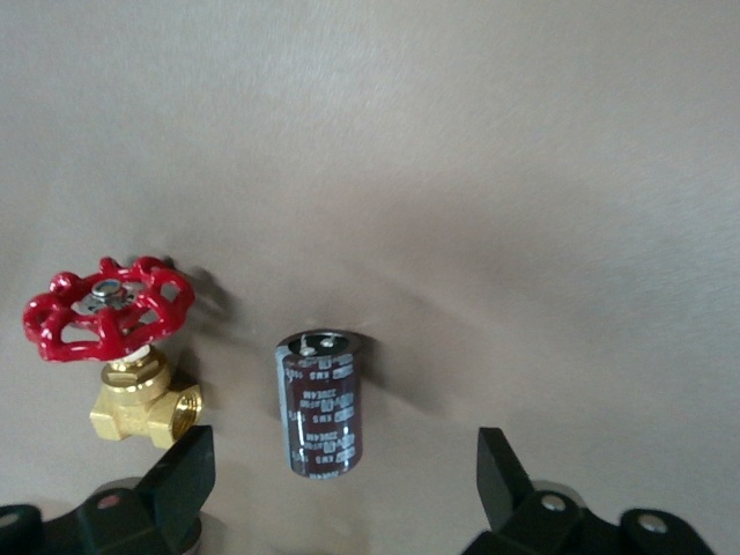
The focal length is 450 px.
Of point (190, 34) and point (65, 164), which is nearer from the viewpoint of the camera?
point (190, 34)

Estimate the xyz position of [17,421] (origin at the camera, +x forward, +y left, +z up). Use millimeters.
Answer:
(212, 170, -66)

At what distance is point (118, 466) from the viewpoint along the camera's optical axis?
0.210m

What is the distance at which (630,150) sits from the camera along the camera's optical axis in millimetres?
141

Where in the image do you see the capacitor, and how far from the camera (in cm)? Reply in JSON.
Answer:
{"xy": [322, 401], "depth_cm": 15.1}

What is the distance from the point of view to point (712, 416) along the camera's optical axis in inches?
6.31

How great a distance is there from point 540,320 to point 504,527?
8.6 centimetres

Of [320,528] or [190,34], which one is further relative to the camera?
[320,528]

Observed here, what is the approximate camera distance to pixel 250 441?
194 millimetres

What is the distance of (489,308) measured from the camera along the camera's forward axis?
162 mm

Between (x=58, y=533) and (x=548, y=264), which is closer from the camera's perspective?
(x=58, y=533)

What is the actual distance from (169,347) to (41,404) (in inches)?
3.10

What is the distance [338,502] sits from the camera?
0.196 meters

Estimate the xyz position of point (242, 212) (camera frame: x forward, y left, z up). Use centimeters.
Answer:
(16.6, 4.9, 2.6)

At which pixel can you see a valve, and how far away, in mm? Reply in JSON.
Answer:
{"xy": [117, 353], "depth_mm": 137}

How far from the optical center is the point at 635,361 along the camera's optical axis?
15.9cm

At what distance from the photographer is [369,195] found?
157mm

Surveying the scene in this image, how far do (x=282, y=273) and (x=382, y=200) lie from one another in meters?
0.047

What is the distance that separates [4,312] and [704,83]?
0.279m
